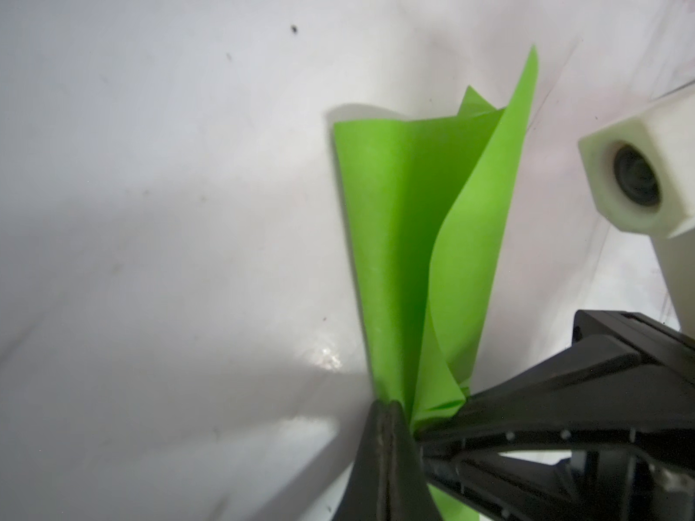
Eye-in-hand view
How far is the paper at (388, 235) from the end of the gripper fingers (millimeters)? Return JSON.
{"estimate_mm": 57}

